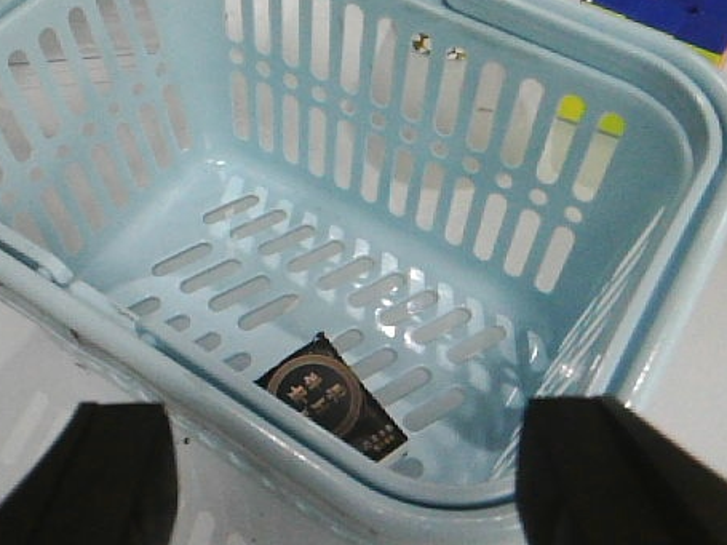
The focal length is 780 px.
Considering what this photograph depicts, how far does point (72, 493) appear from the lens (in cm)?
9.1

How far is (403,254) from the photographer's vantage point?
1.556 ft

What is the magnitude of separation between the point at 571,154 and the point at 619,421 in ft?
0.896

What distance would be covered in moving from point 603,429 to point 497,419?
32.1 centimetres

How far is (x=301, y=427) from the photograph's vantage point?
0.222 m

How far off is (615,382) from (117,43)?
299 mm

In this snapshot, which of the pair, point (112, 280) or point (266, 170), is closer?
point (112, 280)

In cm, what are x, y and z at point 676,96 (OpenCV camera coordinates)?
(12.2, -6.9, 31.3)

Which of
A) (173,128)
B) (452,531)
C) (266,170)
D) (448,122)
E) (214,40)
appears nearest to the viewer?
(452,531)

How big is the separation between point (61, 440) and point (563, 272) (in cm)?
34.4

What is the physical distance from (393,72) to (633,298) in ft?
0.602

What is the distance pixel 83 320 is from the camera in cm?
23.9

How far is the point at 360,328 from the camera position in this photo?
0.448m

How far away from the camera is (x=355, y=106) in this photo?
0.419 metres

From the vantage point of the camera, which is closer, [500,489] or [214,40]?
[500,489]

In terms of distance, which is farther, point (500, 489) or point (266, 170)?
point (266, 170)

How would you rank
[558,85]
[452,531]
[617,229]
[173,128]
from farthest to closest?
[173,128]
[617,229]
[558,85]
[452,531]

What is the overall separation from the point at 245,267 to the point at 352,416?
0.414ft

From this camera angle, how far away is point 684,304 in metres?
0.252

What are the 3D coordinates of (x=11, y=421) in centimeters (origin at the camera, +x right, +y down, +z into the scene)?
(-18.8, 7.9, 41.9)

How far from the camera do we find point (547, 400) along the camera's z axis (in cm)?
11.4

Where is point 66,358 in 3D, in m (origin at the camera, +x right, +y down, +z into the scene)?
(-0.167, 0.048, 0.439)

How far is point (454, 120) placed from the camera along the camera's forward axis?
1.342 ft
